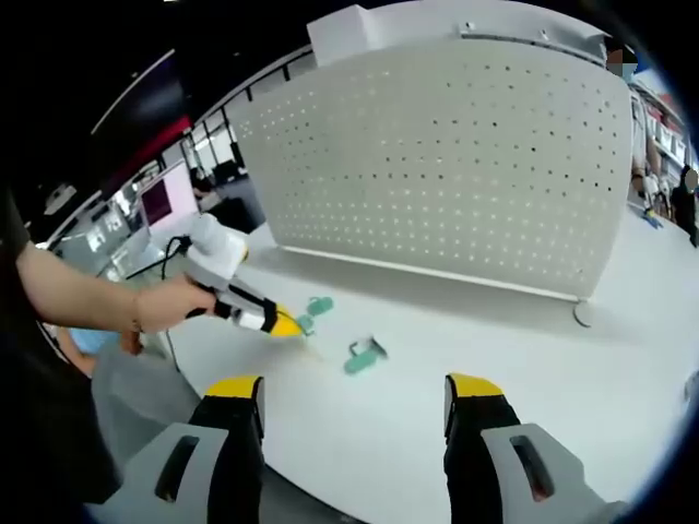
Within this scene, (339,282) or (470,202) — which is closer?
(470,202)

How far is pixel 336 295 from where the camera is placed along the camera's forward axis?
0.41 metres

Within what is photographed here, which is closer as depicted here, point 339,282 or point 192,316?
point 192,316

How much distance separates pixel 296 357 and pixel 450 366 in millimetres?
216

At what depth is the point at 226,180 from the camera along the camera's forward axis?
2455 mm

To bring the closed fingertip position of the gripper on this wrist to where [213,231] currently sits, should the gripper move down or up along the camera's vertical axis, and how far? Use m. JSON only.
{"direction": "up", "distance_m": 0.096}

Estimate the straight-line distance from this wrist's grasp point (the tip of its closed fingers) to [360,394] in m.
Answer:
0.16

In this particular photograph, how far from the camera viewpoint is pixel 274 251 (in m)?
0.59

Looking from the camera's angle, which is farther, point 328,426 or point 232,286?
point 232,286

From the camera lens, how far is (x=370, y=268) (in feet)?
1.49

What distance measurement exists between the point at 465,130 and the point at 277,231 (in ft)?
1.56

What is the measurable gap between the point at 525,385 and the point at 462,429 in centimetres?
23.8

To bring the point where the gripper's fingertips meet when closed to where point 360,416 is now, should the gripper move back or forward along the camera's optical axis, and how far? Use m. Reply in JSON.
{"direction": "forward", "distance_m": 0.105}

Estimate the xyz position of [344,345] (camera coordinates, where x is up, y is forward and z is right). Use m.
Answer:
(-0.109, 0.322, -0.013)

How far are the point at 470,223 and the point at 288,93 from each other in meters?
0.36

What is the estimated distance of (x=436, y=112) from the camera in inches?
9.01

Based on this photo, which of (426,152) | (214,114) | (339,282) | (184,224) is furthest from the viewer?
(214,114)

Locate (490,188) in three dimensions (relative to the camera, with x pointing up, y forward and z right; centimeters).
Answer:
(10.9, 25.5, 18.3)

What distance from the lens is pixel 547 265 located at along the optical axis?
0.871ft

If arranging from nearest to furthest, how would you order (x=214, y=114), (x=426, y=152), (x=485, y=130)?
(x=485, y=130) < (x=426, y=152) < (x=214, y=114)

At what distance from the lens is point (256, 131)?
0.38m

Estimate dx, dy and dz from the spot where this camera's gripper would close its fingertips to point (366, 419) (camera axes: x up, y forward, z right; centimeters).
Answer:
(-11.8, 10.0, 0.4)

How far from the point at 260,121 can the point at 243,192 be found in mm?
2323

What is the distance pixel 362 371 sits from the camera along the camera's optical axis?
0.925ft

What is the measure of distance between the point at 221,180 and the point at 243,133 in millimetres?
2675

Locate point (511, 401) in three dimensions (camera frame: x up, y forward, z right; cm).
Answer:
(-15.5, 19.3, 18.7)

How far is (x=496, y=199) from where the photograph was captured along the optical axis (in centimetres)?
26.1
